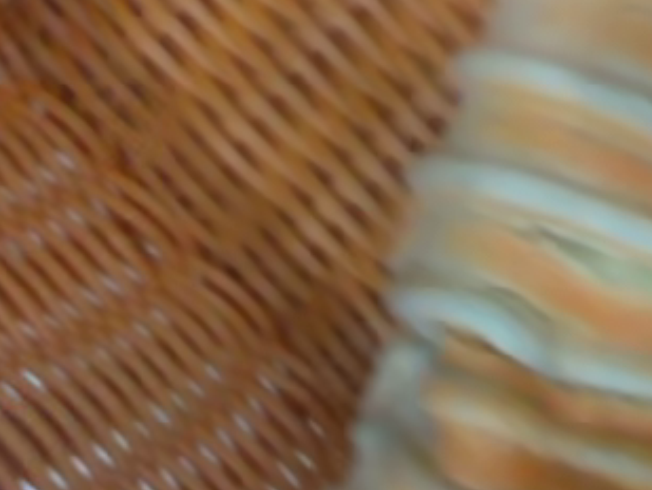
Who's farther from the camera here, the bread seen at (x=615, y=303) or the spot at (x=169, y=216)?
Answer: spot at (x=169, y=216)
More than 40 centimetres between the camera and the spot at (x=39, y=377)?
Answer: nope
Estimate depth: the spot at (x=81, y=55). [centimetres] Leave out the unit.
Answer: 25.6
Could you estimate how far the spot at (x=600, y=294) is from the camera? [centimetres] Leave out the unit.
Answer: 18.5
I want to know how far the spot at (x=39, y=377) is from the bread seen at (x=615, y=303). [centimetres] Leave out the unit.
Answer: 9.2
